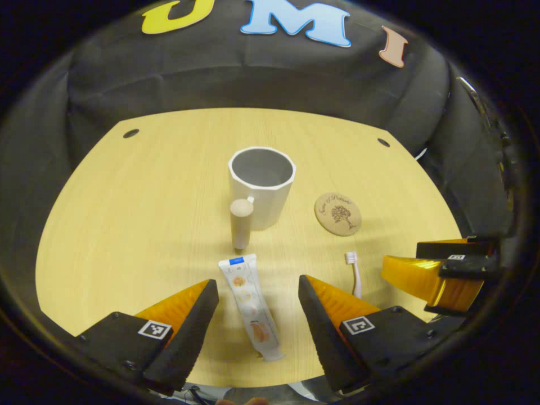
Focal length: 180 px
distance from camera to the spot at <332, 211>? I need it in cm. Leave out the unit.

30.3

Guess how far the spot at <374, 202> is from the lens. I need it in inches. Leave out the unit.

13.4

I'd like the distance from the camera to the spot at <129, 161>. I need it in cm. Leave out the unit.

35.6

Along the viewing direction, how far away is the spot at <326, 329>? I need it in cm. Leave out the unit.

7.0

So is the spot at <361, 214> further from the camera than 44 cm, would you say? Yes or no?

No

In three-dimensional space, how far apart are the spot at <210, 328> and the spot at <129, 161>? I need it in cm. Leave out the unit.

46.8

